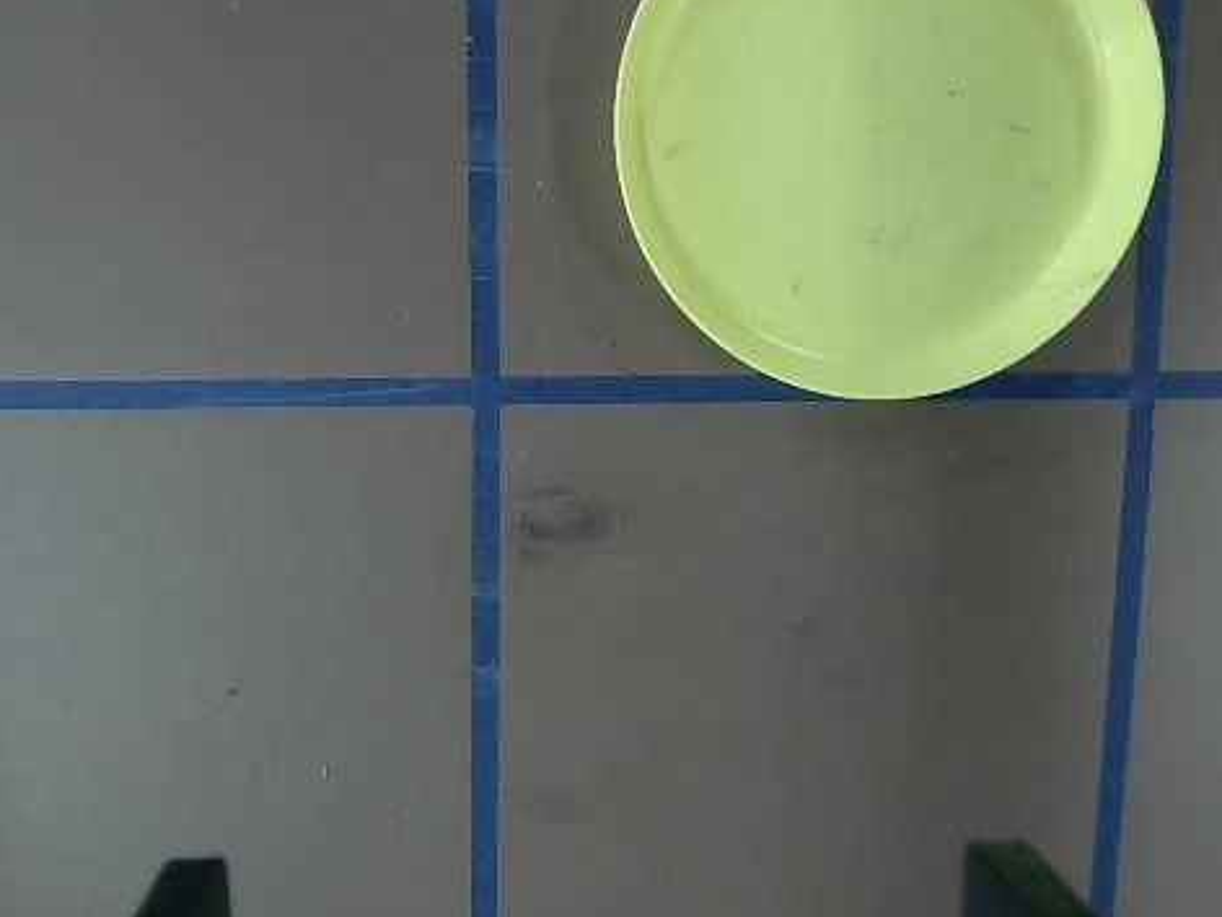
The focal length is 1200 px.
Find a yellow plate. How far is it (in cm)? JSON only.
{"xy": [891, 104], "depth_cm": 41.2}
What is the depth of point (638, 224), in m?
0.403
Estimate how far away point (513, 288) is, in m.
0.420
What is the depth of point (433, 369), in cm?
42.3
